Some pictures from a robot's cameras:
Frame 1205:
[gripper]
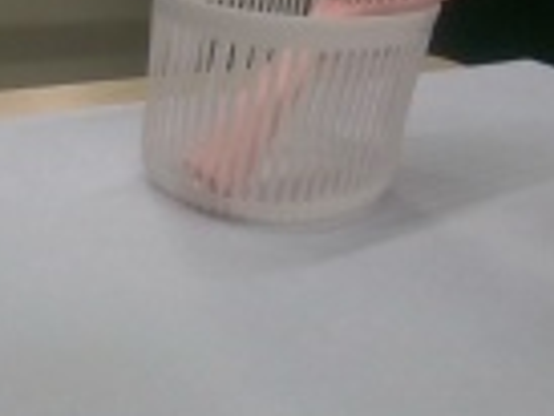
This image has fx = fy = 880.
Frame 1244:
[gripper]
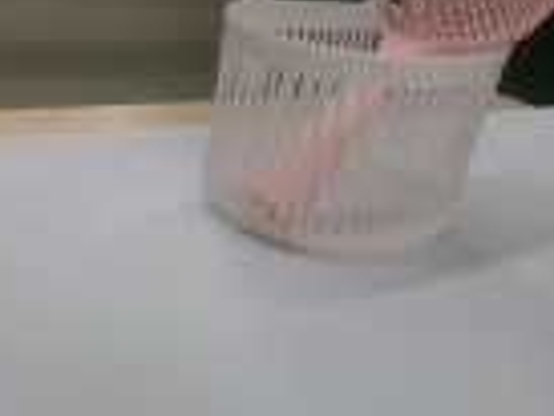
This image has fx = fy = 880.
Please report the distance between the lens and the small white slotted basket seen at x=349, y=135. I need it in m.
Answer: approximately 0.372 m
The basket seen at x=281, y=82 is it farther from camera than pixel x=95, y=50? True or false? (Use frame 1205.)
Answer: false
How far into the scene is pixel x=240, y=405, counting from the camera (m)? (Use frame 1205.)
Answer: approximately 0.273 m
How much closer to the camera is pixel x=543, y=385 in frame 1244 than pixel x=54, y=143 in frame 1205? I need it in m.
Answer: 0.095 m
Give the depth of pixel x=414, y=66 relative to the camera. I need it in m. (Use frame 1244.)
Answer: approximately 0.364 m
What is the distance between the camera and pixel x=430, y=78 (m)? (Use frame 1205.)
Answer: approximately 0.651 m
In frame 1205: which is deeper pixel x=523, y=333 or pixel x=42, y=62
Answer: pixel x=42, y=62
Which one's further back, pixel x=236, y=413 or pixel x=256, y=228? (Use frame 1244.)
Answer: pixel x=256, y=228
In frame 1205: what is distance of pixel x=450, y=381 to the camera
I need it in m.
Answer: approximately 0.309 m
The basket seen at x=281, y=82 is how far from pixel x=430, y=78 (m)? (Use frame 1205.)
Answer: approximately 0.312 m
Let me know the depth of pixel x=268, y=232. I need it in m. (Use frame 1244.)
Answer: approximately 0.398 m
